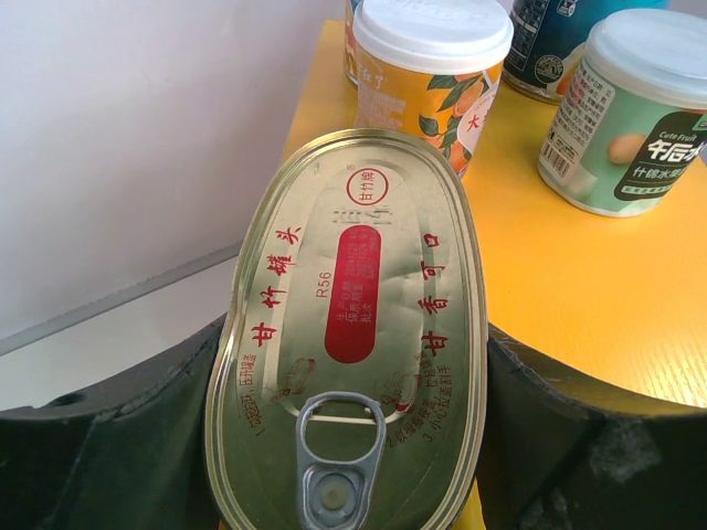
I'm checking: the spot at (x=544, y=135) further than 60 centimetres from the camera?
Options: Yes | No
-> No
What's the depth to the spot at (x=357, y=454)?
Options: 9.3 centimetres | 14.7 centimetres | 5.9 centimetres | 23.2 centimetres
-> 9.3 centimetres
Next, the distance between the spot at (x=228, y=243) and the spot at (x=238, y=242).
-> 1.6 centimetres
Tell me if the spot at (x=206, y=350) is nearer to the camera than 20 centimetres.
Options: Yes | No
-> Yes
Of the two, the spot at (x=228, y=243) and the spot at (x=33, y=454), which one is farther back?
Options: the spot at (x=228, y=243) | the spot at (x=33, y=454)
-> the spot at (x=228, y=243)
